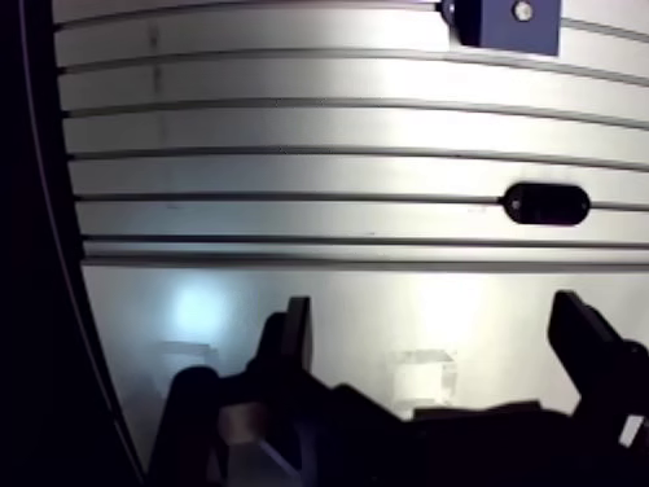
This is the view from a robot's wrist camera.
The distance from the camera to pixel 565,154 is 48.6 centimeters.
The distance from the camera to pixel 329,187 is 51.5 centimeters.
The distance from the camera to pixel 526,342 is 57.8 centimeters.
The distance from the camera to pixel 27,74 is 45.7 centimeters.
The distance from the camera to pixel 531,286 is 54.4 centimeters.
